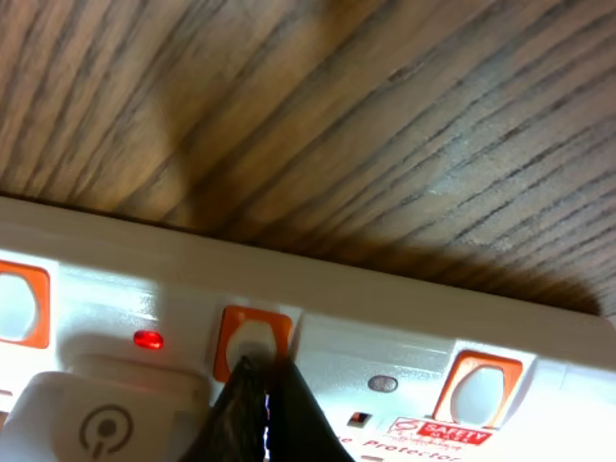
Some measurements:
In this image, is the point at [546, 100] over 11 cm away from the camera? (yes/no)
No
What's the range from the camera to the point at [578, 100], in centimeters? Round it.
8 cm
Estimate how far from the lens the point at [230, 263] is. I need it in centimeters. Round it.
9 cm
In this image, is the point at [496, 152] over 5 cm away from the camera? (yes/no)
Yes
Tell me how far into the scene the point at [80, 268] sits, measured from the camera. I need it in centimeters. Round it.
8 cm
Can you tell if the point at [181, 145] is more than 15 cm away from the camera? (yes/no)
No
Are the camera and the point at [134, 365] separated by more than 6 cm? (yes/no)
Yes
